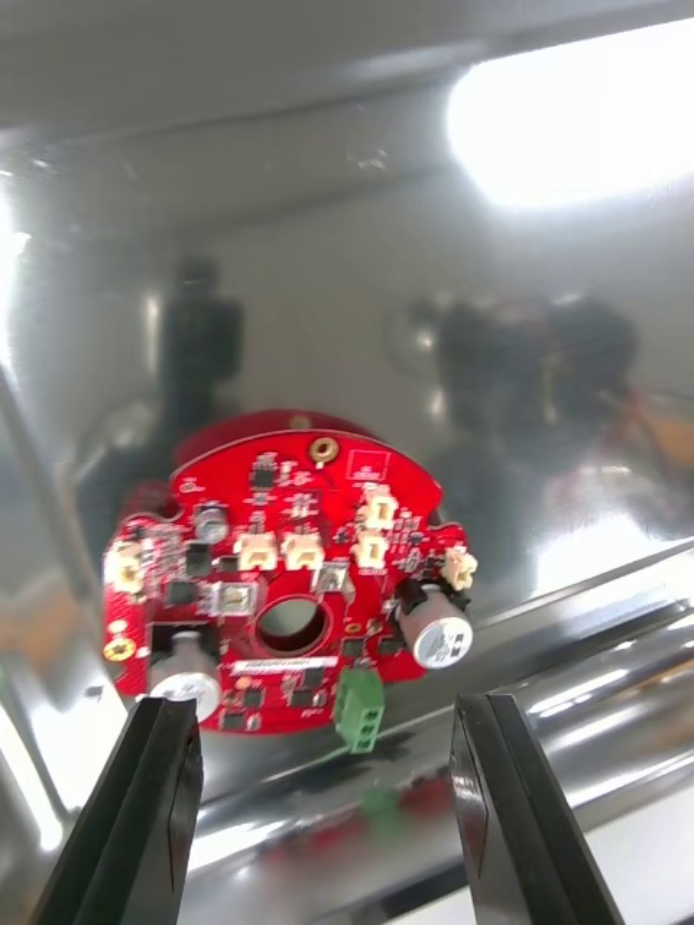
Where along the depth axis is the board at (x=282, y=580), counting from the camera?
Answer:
Around 13.9 cm
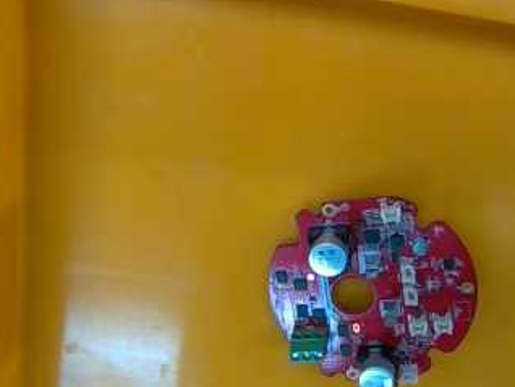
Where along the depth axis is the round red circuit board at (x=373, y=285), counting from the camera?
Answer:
Around 27.9 cm
